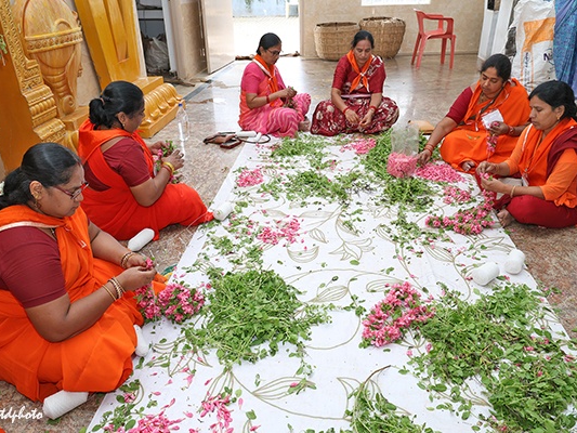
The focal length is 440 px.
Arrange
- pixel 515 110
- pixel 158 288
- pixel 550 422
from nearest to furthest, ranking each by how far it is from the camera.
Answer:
pixel 550 422
pixel 158 288
pixel 515 110

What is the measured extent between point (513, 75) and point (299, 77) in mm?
3534

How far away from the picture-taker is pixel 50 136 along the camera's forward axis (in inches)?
139

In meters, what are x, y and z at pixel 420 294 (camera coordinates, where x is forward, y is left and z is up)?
(2.29, -0.68, -0.41)

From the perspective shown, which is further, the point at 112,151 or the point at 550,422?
the point at 112,151

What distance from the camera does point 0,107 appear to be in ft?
11.0

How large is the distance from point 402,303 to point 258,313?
0.71 metres

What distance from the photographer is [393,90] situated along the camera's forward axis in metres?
6.55

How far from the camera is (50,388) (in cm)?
179

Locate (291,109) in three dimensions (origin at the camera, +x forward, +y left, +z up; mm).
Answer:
(4540, -33, 1101)

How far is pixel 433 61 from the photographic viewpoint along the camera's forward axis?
8649 millimetres

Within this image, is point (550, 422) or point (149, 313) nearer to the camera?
point (550, 422)

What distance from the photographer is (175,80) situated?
7.43 meters

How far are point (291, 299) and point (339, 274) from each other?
0.37 m

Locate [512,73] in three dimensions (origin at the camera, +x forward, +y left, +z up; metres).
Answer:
(5.26, -2.66, 1.70)

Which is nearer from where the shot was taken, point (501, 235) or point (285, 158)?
point (501, 235)

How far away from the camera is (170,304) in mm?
2156

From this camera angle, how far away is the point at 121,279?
5.93ft

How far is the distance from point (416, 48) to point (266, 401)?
8.12 metres

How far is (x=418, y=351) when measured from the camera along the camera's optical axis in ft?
6.37

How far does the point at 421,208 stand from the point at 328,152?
1.31 metres

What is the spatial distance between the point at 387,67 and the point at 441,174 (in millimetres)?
5208

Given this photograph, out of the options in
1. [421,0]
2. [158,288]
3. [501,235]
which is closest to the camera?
[158,288]
